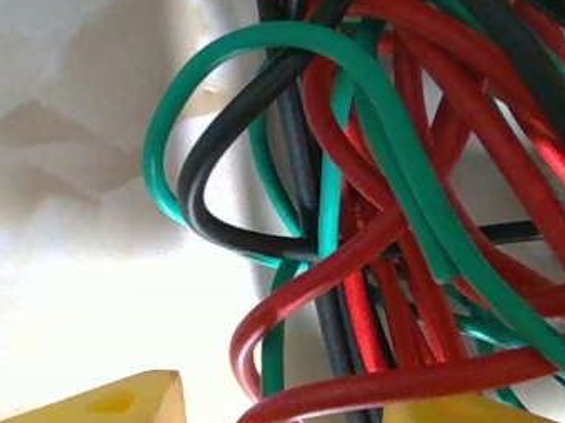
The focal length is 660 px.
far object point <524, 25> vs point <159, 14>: point <159, 14>
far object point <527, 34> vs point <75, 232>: point <75, 232>
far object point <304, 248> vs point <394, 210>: point <304, 248>
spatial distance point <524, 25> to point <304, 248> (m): 0.048
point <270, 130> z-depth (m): 0.110
